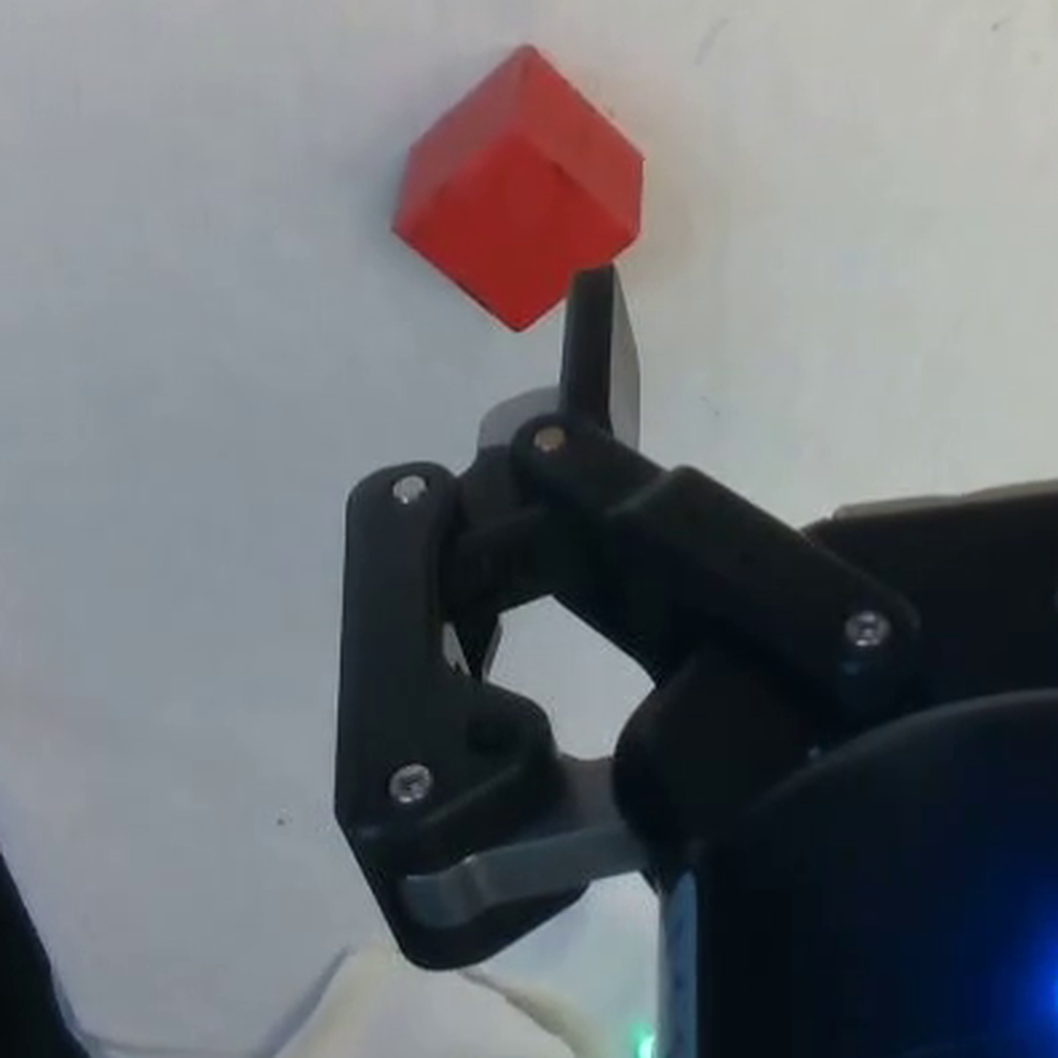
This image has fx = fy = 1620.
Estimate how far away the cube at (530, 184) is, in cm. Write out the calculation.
Actual size ≈ 6.6 cm
Edges: (443, 272), (600, 115)
Size in the image = √((600 - 443)² + (272 - 115)²) = 222 px
Depth = focal length × actual size / size in the image = 1620 × 6.6 / 222 = 48.2 cm
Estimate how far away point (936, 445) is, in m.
0.563
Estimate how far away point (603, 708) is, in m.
0.642
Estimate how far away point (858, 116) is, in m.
0.484
